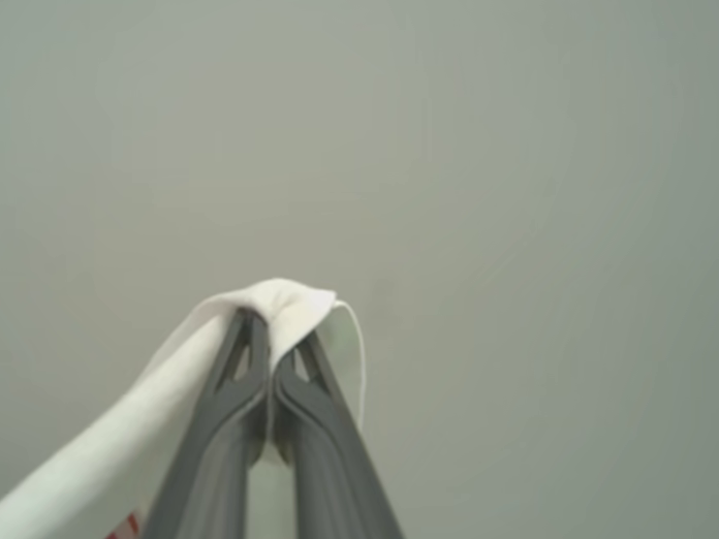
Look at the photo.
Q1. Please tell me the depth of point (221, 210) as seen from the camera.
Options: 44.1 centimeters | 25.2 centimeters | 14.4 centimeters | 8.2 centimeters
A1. 44.1 centimeters

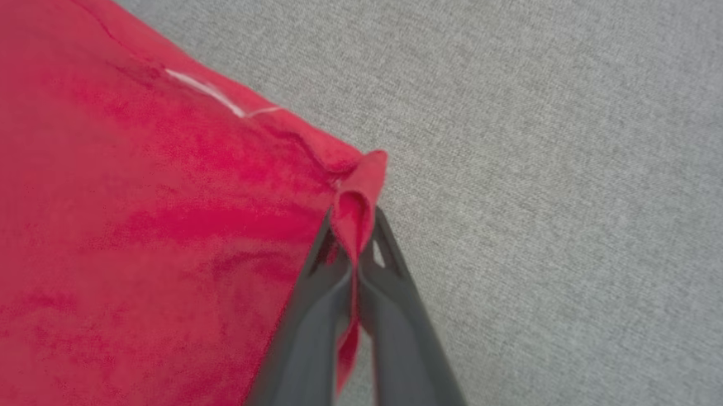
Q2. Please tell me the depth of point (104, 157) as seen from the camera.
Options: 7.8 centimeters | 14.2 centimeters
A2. 14.2 centimeters

